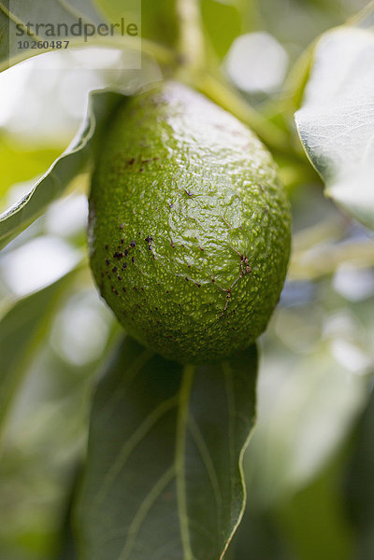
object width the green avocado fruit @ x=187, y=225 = 2.7 inches
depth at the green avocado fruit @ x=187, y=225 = 10.8 inches
